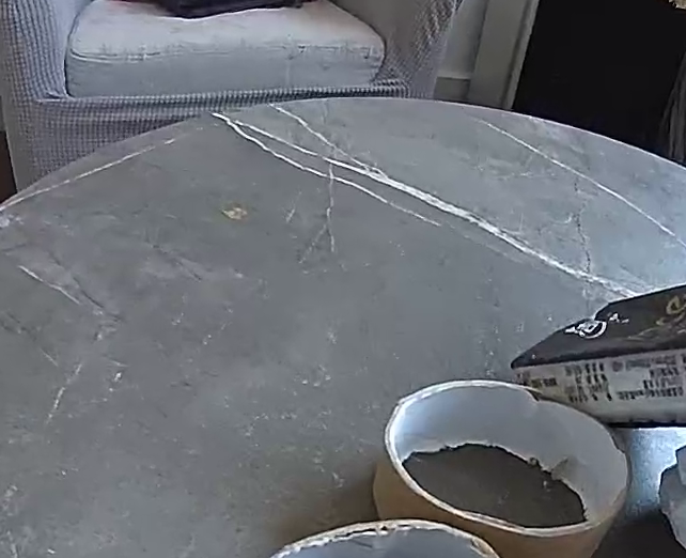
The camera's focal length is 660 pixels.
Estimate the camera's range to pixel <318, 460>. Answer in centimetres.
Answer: 14.8 centimetres.
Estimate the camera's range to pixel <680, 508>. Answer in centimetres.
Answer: 12.7 centimetres.
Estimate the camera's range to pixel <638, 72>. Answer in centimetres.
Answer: 145.7 centimetres.
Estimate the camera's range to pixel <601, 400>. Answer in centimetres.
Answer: 14.1 centimetres.
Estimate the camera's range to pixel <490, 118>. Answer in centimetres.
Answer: 33.6 centimetres.
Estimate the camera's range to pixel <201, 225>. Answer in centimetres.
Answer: 22.2 centimetres.
